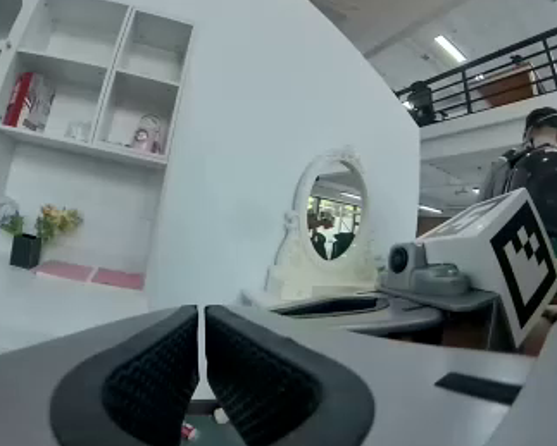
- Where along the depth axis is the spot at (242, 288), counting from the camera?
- The spot at (242, 288) sits about 133.6 cm away.
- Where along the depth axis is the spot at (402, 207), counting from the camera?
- The spot at (402, 207) sits about 198.6 cm away.
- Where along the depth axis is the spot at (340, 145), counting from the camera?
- The spot at (340, 145) sits about 162.5 cm away.
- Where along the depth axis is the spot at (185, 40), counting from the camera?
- The spot at (185, 40) sits about 95.5 cm away.
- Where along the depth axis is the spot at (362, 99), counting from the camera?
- The spot at (362, 99) sits about 173.8 cm away.
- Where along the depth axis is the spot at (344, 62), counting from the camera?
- The spot at (344, 62) sits about 164.8 cm away.
